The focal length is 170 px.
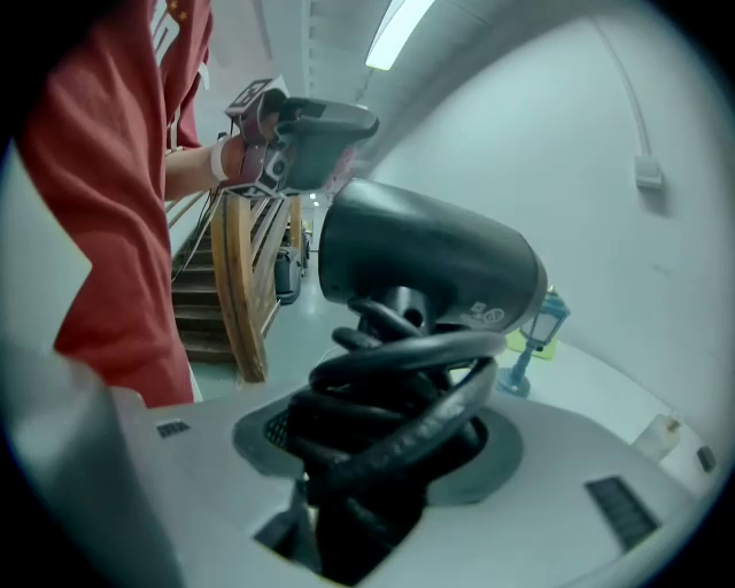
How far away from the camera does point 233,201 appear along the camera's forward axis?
0.62 m

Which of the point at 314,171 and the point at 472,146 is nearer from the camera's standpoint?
the point at 314,171

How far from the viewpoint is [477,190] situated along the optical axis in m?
0.79

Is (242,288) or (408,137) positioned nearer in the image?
(242,288)

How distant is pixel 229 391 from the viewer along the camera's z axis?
0.82m

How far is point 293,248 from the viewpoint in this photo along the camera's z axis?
208.0cm

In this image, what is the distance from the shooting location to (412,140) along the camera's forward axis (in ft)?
4.58

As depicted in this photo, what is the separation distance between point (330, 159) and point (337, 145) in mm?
18

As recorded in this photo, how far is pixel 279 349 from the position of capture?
127.0 centimetres

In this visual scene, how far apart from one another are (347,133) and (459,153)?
1182 mm

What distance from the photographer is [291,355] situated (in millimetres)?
1238

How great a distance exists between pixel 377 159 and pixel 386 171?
727mm

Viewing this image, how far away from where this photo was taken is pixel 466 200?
875 millimetres

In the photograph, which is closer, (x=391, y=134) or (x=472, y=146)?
(x=472, y=146)

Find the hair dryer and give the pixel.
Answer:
(431, 258)

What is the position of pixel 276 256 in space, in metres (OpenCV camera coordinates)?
(-1.061, -0.411, 1.754)

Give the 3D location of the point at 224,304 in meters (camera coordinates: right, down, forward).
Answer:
(-0.773, 0.059, 0.746)

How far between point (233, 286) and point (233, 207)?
1.265ft
